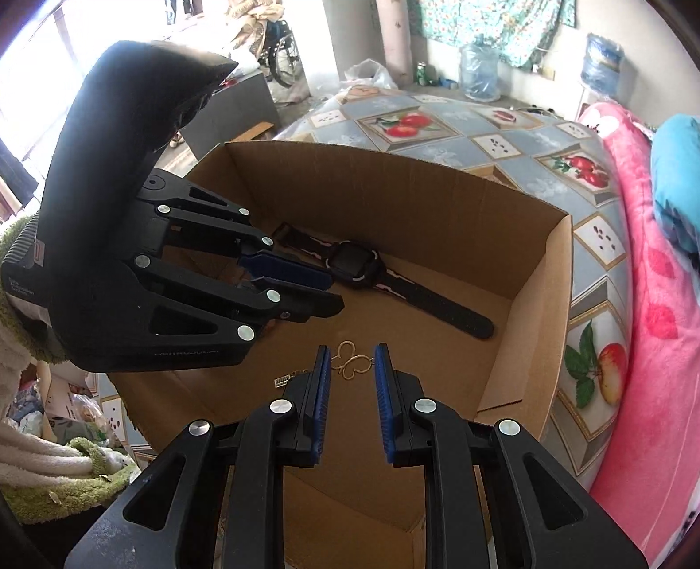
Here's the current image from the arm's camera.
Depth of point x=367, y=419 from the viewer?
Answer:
18.1 cm.
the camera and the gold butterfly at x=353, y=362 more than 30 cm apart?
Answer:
No.
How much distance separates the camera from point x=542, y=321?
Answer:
11.4 cm.
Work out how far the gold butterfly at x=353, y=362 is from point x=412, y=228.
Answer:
11.2 cm.
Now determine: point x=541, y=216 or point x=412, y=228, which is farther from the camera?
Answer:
Point x=412, y=228.
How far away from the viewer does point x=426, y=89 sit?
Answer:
136.6 cm.
